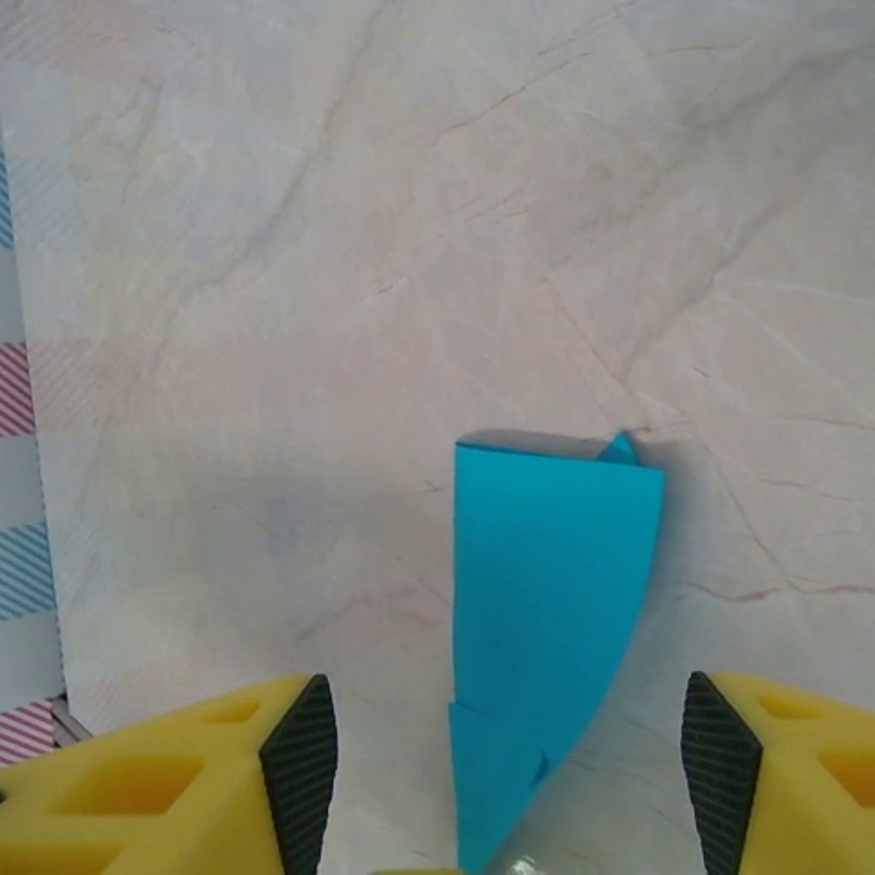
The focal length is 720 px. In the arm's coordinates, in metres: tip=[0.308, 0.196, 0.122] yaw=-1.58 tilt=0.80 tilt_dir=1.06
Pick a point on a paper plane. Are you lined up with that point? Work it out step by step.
Paper plane: at (551, 567)
Where the gripper would land, going straight down: (816, 541)
Error right in the picture ≈ -0.082 m
Error up in the picture ≈ -0.021 m
Picture right, in the arm's axes = (cos(yaw), sin(yaw)) = (cos(-1.58), sin(-1.58)) = (-0.009, -1.000)
Picture up, in the arm's axes = (-sin(yaw), cos(yaw)) = (1.000, -0.009)
Move = error right × picture right + error up × picture up = -0.082 × (-0.009, -1.000) + (-0.021) × (1.000, -0.009) = (-0.020, 0.082) m
Target = tip + move = (0.308, 0.196) + (-0.020, 0.082) = (0.288, 0.278) m
Length of the move = √((-0.020)² + 0.082²) = 0.084 m
Lined up (within 0.02 m)? 0.084 ≥ 0.02, so no
